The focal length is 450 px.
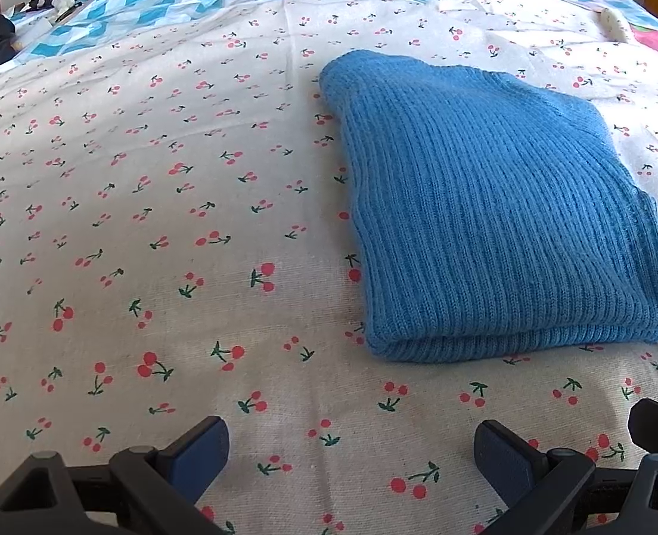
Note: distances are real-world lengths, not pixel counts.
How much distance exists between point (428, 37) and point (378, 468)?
42.6cm

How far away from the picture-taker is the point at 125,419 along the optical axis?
0.168m

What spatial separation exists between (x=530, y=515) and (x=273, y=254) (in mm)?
174

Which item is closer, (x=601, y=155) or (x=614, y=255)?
(x=614, y=255)

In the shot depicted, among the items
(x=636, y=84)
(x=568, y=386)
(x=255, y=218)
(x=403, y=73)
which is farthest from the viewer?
(x=636, y=84)

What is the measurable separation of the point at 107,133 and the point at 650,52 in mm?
596

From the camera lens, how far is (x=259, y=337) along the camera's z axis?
195mm

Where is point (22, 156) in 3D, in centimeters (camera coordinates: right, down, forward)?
(-28.6, -11.3, 33.5)

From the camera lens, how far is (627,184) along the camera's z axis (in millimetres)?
198

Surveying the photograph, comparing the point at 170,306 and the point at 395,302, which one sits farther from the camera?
the point at 170,306

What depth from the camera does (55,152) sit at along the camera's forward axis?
1.094 feet

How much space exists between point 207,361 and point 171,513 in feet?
0.417

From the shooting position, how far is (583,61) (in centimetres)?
40.7

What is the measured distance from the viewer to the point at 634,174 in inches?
10.45

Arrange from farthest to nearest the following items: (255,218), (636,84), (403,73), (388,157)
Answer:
(636,84)
(403,73)
(255,218)
(388,157)

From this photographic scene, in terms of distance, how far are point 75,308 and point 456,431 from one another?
19.3cm

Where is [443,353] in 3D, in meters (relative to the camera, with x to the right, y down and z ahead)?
(0.046, 0.034, 0.173)

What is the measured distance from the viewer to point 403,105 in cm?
23.2

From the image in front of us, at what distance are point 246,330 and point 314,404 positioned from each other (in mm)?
49

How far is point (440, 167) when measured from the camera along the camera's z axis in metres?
0.194

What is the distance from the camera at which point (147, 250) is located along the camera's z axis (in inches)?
8.98

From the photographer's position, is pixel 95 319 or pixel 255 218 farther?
pixel 255 218

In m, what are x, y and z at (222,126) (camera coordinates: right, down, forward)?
(-0.080, -0.107, 0.317)
